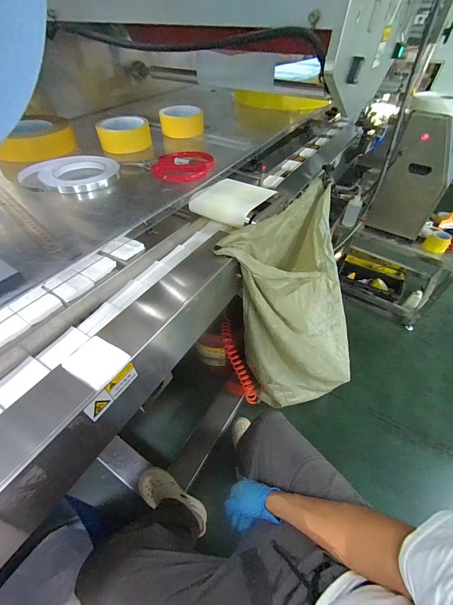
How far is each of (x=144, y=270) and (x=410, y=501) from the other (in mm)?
1485

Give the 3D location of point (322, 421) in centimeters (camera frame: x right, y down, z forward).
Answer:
(50.3, 63.3, 138.8)

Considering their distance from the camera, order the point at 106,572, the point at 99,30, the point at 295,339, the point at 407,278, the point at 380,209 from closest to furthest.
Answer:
1. the point at 106,572
2. the point at 99,30
3. the point at 295,339
4. the point at 380,209
5. the point at 407,278

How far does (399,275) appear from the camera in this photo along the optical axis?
185.9 centimetres

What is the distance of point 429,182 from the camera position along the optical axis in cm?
122.3

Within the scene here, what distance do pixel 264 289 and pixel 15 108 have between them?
23.95 inches

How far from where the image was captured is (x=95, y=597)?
43.0 cm

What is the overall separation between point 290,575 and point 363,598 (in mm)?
117

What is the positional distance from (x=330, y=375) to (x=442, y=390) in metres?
0.681

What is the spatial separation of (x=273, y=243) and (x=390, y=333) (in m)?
1.117

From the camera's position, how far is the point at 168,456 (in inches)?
39.85

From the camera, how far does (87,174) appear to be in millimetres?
426

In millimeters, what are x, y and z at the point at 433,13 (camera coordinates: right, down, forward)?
(731, -1020, 998)

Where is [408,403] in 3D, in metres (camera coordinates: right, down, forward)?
(0.909, 0.507, 1.333)

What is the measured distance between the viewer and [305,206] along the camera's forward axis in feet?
3.340

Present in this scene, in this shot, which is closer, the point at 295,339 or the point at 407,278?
the point at 295,339

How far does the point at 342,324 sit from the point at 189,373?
0.759 metres

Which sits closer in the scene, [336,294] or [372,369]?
[336,294]

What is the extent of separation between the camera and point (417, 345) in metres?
1.537

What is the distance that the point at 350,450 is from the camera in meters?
1.319

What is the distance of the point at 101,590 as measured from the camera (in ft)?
1.432

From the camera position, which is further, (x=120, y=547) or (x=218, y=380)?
(x=218, y=380)

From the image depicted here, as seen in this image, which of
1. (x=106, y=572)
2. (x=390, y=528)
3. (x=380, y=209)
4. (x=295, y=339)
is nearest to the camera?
(x=390, y=528)
